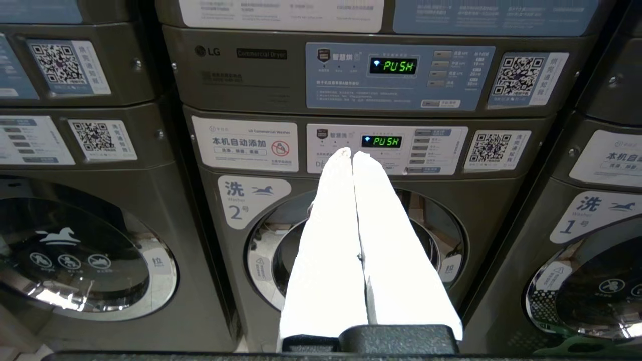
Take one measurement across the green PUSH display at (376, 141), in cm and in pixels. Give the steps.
True size ≈ 7.0 cm
Edge pixels: (361, 141), (401, 142)
Apparent size = √((401 - 361)² + (142 - 141)²) = 40 px
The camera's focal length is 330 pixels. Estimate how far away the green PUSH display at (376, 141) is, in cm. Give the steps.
Depth = focal length · true size / apparent size = 330 · 7.0 / 40 = 57.8 cm
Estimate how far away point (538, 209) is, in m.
0.689
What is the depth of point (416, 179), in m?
0.630
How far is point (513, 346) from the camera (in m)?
0.995
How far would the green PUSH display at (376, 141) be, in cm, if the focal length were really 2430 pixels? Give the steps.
Depth = focal length · true size / apparent size = 2430 · 7.0 / 40 = 425.2 cm
